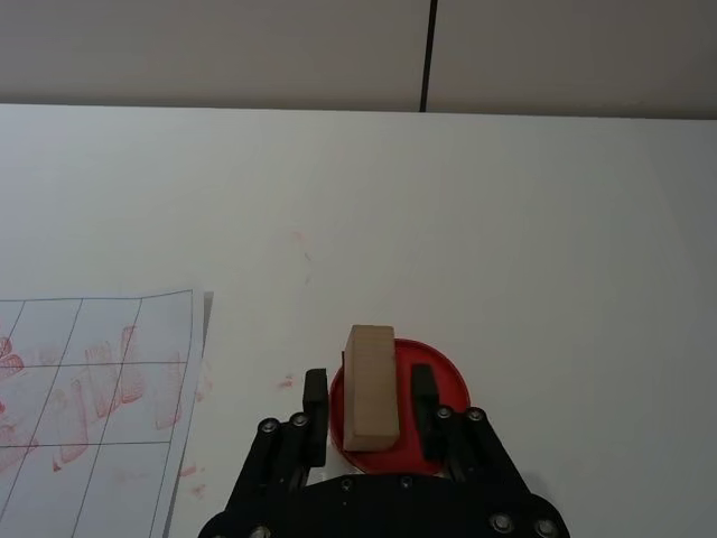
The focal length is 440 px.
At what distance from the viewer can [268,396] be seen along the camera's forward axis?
225mm

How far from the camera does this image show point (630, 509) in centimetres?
19.9

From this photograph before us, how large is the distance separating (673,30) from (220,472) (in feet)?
1.302

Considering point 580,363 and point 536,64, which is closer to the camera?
point 580,363

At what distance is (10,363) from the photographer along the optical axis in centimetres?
23.3

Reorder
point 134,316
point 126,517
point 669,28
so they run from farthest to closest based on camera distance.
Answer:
point 669,28, point 134,316, point 126,517

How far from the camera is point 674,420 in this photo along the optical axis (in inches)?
8.68

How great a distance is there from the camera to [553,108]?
348 millimetres

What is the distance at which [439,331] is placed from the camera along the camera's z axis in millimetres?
243

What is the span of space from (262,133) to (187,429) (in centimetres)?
21.2

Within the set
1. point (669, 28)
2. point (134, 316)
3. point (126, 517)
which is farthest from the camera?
point (669, 28)

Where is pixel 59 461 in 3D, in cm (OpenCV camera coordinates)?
(-14.4, 9.2, 20.8)

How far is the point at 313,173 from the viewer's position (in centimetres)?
30.3

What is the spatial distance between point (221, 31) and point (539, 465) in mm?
345

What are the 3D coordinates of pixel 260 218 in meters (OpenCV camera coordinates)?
(-0.064, -0.033, 0.282)

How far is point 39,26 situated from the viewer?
0.325 m

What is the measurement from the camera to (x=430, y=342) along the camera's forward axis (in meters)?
0.240

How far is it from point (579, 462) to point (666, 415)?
55mm

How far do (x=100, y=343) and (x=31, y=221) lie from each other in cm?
10.7

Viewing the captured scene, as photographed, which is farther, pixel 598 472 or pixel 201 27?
pixel 201 27

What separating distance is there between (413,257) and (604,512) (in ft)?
0.519

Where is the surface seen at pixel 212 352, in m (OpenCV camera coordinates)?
(-0.080, 0.045, 0.237)
